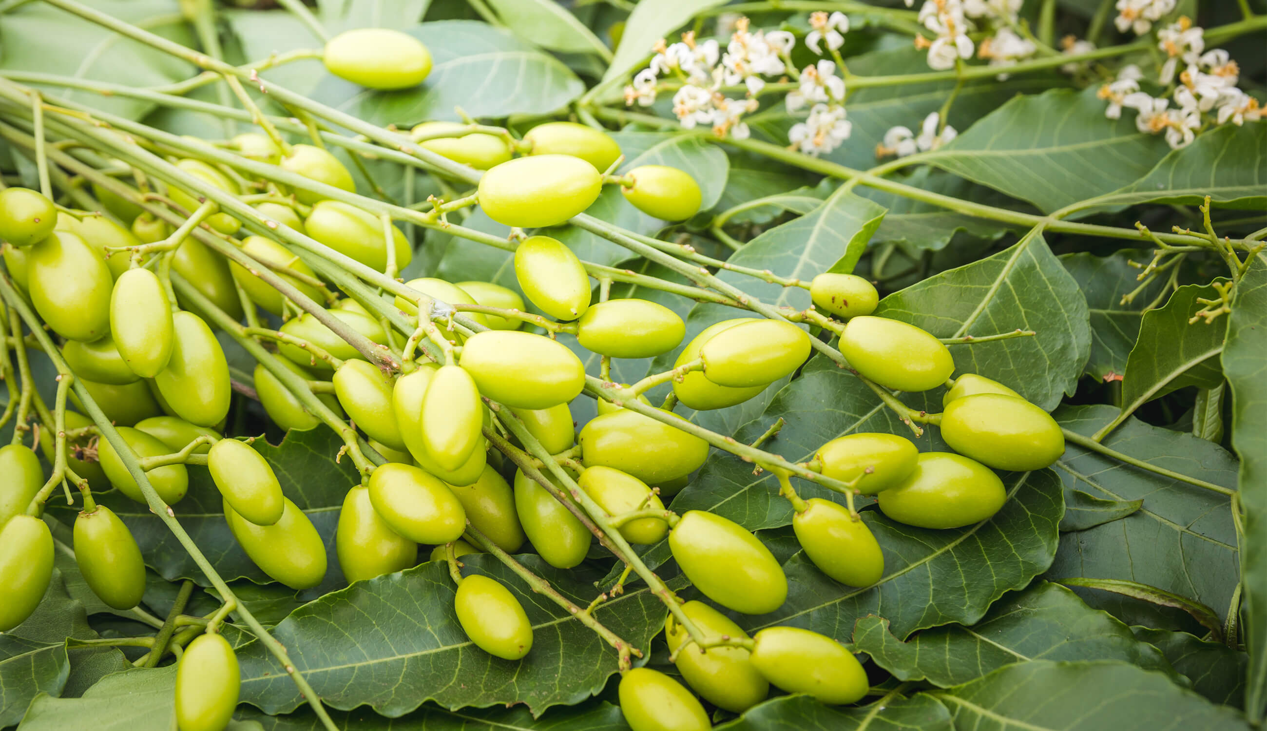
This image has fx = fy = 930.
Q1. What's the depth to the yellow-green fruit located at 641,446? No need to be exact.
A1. 13 cm.

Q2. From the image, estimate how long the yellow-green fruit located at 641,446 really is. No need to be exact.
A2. 2 cm.

